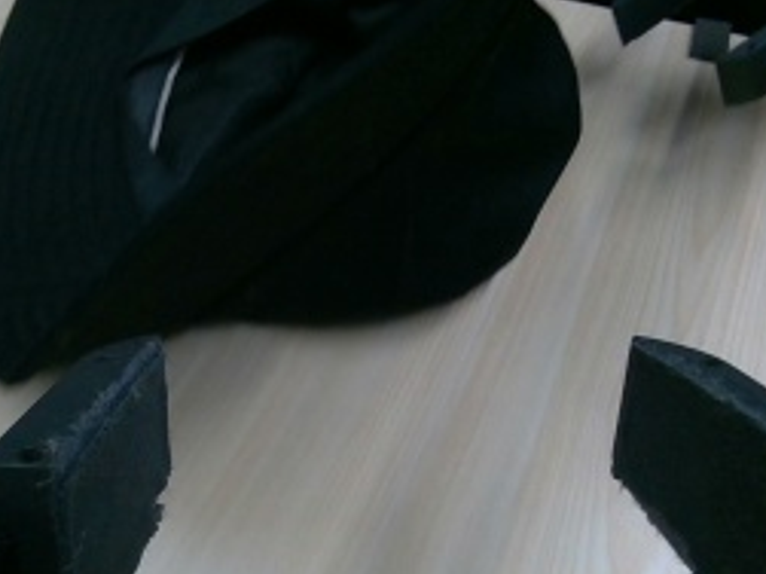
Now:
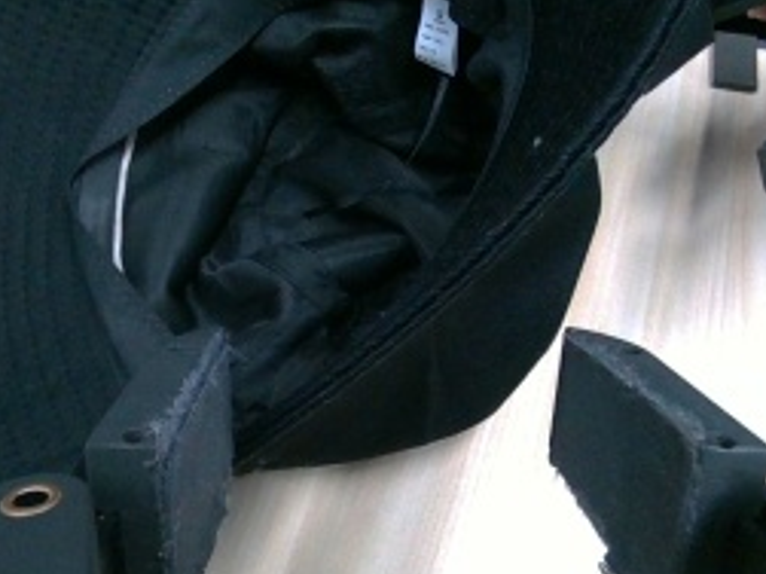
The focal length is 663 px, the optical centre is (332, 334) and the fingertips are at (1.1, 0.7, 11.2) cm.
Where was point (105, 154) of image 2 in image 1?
[156, 60]
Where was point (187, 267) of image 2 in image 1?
[213, 160]
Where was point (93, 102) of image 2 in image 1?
[152, 17]
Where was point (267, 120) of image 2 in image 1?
[300, 65]
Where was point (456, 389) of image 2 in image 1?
[430, 260]
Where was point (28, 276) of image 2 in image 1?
[76, 151]
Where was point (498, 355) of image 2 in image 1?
[472, 241]
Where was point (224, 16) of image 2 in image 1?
out of view
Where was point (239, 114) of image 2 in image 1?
[277, 54]
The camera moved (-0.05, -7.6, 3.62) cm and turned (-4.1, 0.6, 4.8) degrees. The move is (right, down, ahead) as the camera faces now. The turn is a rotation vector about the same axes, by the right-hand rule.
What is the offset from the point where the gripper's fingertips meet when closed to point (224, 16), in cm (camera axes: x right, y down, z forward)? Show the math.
Same point in image 1: out of view, so can't triangulate
Depth ~ 28.1 cm
Right of the camera = (x - centre x) * depth / focal length = (224 - 332) * 28.1 / 663 = -4.6 cm
Down from the camera = (y - centre y) * depth / focal length = (16 - 334) * 28.1 / 663 = -13.5 cm
Offset = (right, down, depth) - fingertips = (-4.6, -13.5, 28.1) - (1.1, 0.7, 11.2) = (-5.7, -14.2, 16.9) cm
Between the fingers? no
